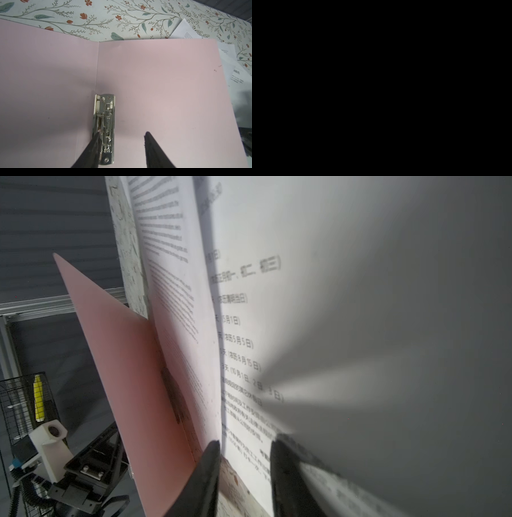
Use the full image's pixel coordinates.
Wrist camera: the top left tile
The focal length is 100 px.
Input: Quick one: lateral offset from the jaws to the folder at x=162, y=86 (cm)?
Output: Right by 8.6 cm
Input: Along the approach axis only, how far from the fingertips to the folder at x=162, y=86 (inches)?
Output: ~4.4 in
